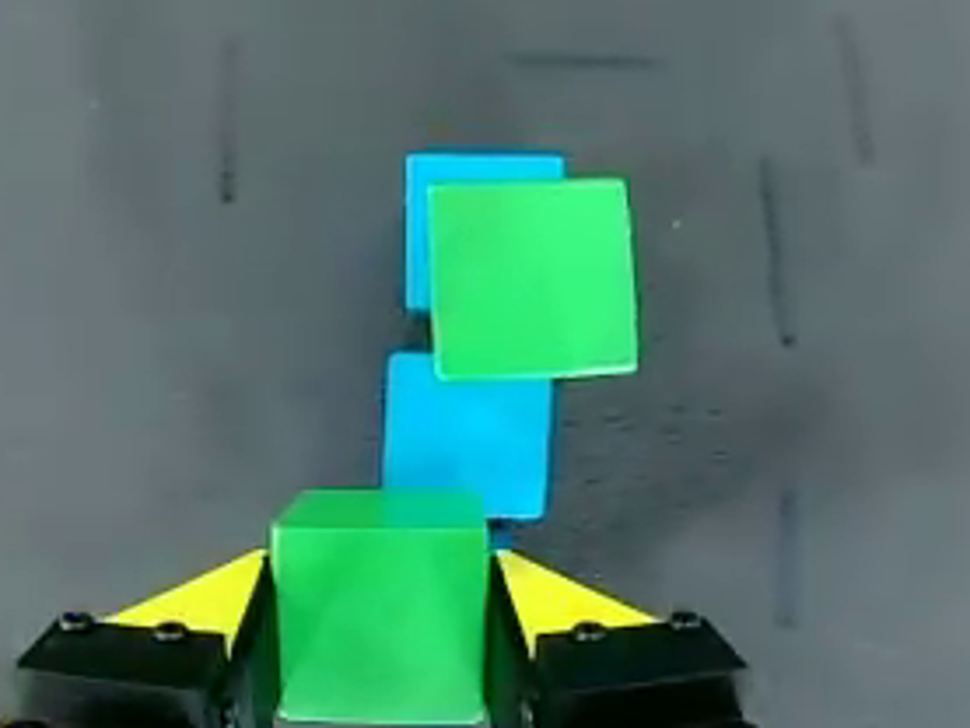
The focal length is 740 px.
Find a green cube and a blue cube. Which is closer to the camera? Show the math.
Green cube: pixel (530, 257), depth ≈ 10.5 cm
Blue cube: pixel (474, 439), depth ≈ 13.1 cm
Depths: 10.5 < 13.1
Answer: green cube
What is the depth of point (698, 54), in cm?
16.8
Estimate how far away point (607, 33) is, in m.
0.169
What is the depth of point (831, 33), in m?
0.166
